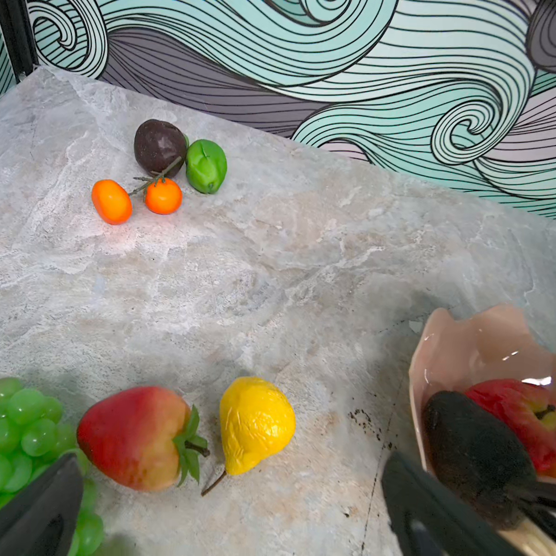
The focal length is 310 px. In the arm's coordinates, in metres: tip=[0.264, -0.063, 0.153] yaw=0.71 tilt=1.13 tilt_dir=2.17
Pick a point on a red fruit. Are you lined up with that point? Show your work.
Red fruit: at (518, 402)
Spot straight below the gripper: (180, 509)
Error right in the picture ≈ 0.242 m
Error up in the picture ≈ 0.058 m
Picture right, in the arm's axes = (cos(yaw), sin(yaw)) = (cos(0.71), sin(0.71)) = (0.758, 0.652)
Picture up, in the arm's axes = (-sin(yaw), cos(yaw)) = (-0.652, 0.758)
Move = error right × picture right + error up × picture up = 0.242 × (0.758, 0.652) + 0.058 × (-0.652, 0.758) = (0.146, 0.202) m
New position = tip + move = (0.264, -0.063) + (0.146, 0.202) = (0.410, 0.139) m
Distance to move = √(0.146² + 0.202²) = 0.249 m
Lined up (within 0.02 m)? 0.249 ≥ 0.02, so no
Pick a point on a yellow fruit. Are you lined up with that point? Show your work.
Yellow fruit: at (255, 408)
Spot straight below the gripper: (180, 509)
Error right in the picture ≈ 0.040 m
Error up in the picture ≈ 0.048 m
Picture right, in the arm's axes = (cos(yaw), sin(yaw)) = (cos(0.71), sin(0.71)) = (0.758, 0.652)
Picture up, in the arm's axes = (-sin(yaw), cos(yaw)) = (-0.652, 0.758)
Move = error right × picture right + error up × picture up = 0.040 × (0.758, 0.652) + 0.048 × (-0.652, 0.758) = (-0.001, 0.062) m
New position = tip + move = (0.264, -0.063) + (-0.001, 0.062) = (0.263, -0.001) m
Distance to move = √((-0.001)² + 0.062²) = 0.062 m
Lined up (within 0.02 m)? 0.062 ≥ 0.02, so no
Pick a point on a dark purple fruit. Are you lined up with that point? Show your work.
Dark purple fruit: at (160, 142)
Spot straight below the gripper: (180, 509)
Error right in the picture ≈ -0.055 m
Error up in the picture ≈ 0.319 m
Picture right, in the arm's axes = (cos(yaw), sin(yaw)) = (cos(0.71), sin(0.71)) = (0.758, 0.652)
Picture up, in the arm's axes = (-sin(yaw), cos(yaw)) = (-0.652, 0.758)
Move = error right × picture right + error up × picture up = -0.055 × (0.758, 0.652) + 0.319 × (-0.652, 0.758) = (-0.250, 0.206) m
New position = tip + move = (0.264, -0.063) + (-0.250, 0.206) = (0.014, 0.143) m
Distance to move = √((-0.250)² + 0.206²) = 0.324 m
Lined up (within 0.02 m)? 0.324 ≥ 0.02, so no
